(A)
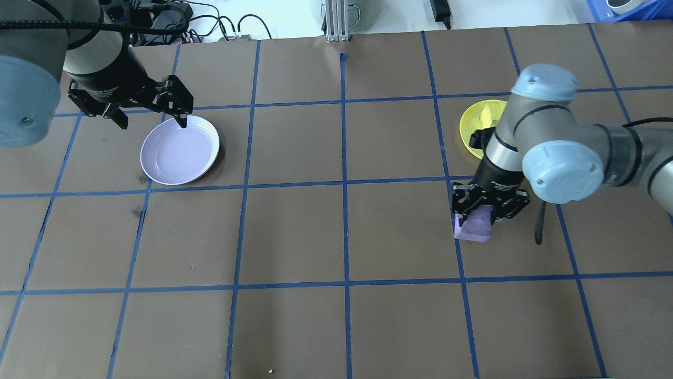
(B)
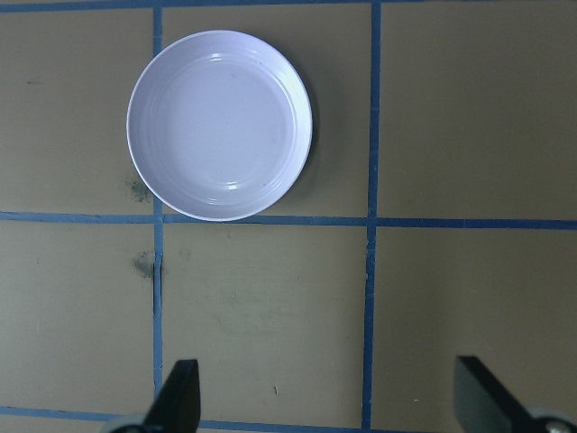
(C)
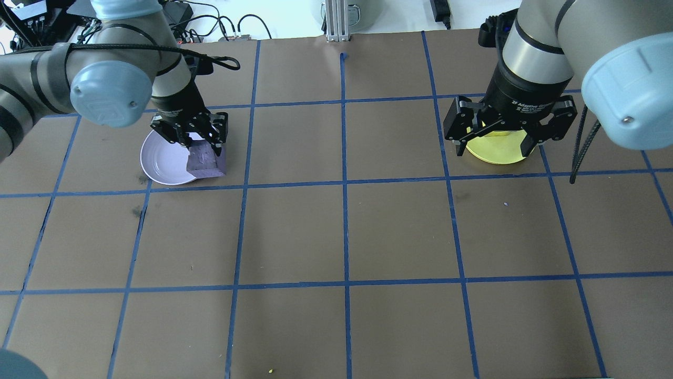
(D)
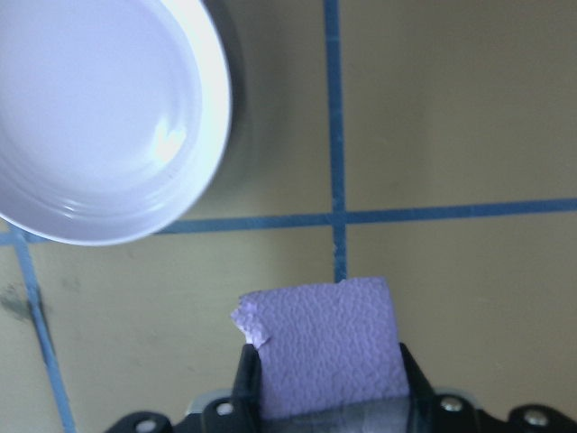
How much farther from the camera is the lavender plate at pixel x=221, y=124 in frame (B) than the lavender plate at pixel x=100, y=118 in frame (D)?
18 cm
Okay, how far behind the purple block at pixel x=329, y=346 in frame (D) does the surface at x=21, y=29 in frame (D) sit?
13 cm
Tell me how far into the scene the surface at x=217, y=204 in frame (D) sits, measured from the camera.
30 cm
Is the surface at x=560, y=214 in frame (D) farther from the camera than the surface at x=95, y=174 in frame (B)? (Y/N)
N
